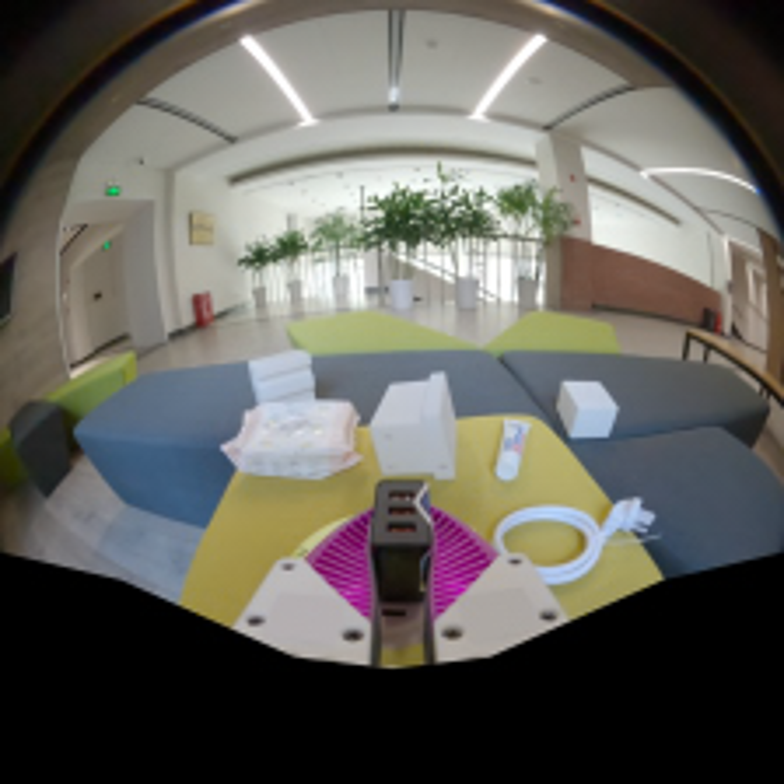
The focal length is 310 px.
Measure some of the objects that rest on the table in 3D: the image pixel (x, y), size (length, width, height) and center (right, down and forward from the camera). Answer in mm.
1. white coiled cable: [628, 512]; [157, 83, 21]; [175, 119, 214] mm

